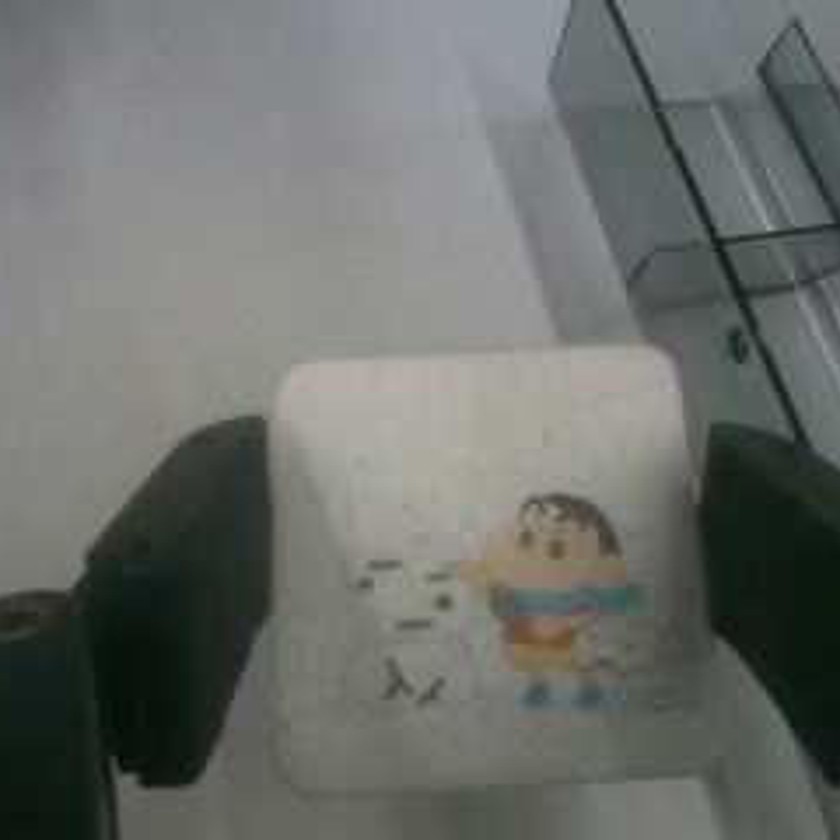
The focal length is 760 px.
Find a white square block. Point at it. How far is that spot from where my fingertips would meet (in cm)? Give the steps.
Where the fingertips would meet: pixel (475, 464), depth ≈ 11.2 cm
White square block: pixel (495, 642), depth ≈ 8.4 cm
Forward = object depth - fingertip depth = 8.4 - 11.2 = -2.8 cm
Right of the fingertips ≈ 0.0 cm
Down from the fingertips ≈ 1.8 cm
Straight-line distance = √(forward² + right² + down²) = √((-2.8)² + 0.0² + 1.8²) = 3.3 cm
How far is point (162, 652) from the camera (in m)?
0.065
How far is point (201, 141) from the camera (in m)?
0.183
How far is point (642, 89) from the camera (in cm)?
14.3
